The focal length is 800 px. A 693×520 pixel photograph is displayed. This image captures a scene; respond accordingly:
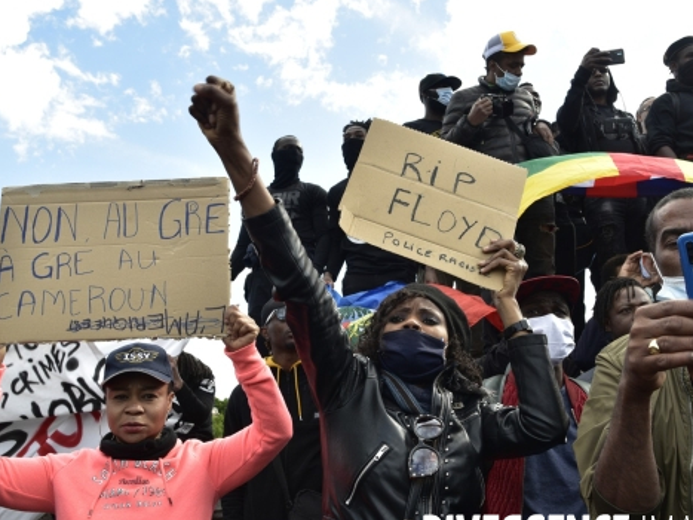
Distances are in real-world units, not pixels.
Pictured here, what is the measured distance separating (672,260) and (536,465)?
1.35m

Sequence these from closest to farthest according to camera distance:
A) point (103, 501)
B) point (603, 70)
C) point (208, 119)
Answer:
point (208, 119), point (103, 501), point (603, 70)

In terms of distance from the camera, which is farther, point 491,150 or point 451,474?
point 491,150

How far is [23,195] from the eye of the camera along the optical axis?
3231 mm

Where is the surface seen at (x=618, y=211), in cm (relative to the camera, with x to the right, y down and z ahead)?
(231, -41, 671)

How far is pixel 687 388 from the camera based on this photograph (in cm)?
191

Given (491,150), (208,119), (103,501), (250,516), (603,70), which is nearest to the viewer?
(208,119)

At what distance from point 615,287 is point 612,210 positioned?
2.52 metres

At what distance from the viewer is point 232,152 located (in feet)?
7.80

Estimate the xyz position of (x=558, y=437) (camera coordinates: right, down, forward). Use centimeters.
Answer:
(73, 61, 272)

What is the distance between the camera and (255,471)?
2929mm

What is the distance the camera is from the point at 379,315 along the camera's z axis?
10.1 feet

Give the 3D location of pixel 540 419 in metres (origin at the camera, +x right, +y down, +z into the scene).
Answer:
(0.66, 0.54, 2.69)

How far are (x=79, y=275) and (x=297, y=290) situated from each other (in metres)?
1.09

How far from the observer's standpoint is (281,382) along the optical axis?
13.1 feet

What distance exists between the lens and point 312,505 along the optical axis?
343cm

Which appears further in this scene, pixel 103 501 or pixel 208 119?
pixel 103 501

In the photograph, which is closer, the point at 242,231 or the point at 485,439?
the point at 485,439

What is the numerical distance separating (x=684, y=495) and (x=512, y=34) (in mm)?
4751

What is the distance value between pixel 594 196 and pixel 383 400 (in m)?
4.38

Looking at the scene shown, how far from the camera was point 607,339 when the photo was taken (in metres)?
4.37

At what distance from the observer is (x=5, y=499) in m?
2.84

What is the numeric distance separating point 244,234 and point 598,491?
6038mm
